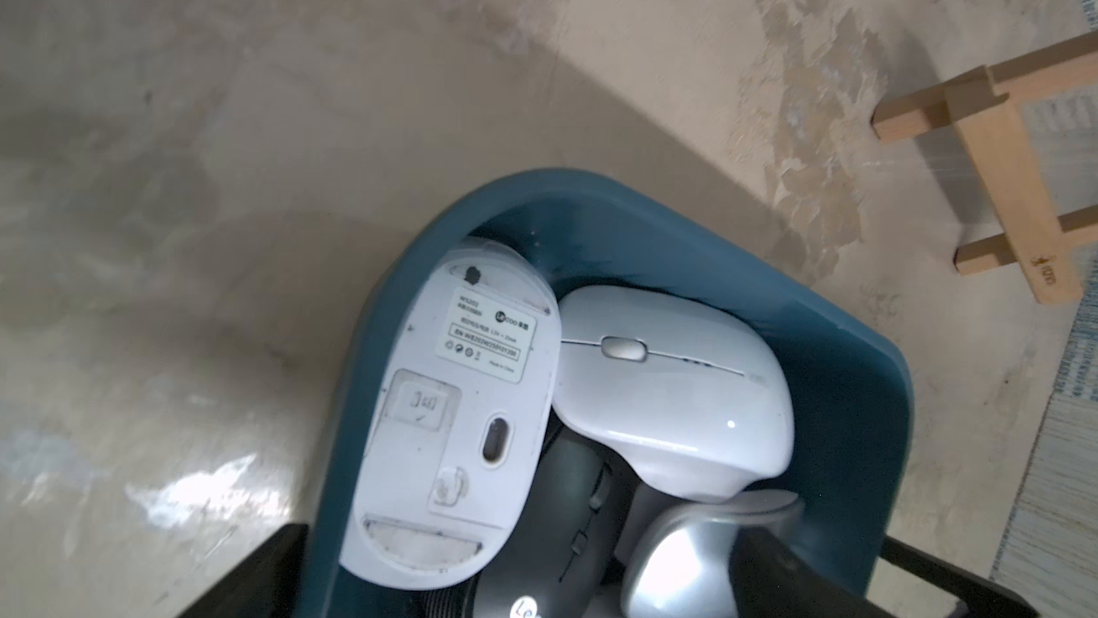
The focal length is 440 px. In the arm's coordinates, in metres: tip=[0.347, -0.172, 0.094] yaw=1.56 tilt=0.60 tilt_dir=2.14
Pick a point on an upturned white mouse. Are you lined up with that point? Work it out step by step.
Upturned white mouse: pixel (458, 419)
Spot straight below the gripper: (480, 484)
Gap right in the image ≈ -0.005 m
Gap up in the image ≈ 0.017 m
Image right, in the arm's axes = (cos(yaw), sin(yaw)) = (cos(1.56), sin(1.56)) = (0.011, 1.000)
Image up, in the arm's axes = (-sin(yaw), cos(yaw)) = (-1.000, 0.011)
Move = gap right × image right + gap up × image up = -0.005 × (0.011, 1.000) + 0.017 × (-1.000, 0.011) = (-0.017, -0.005) m
New position = tip + move = (0.347, -0.172) + (-0.017, -0.005) = (0.330, -0.177) m
Distance to move = √((-0.017)² + (-0.005)²) = 0.018 m
Lined up (within 0.02 m)? 0.018 < 0.02, so yes
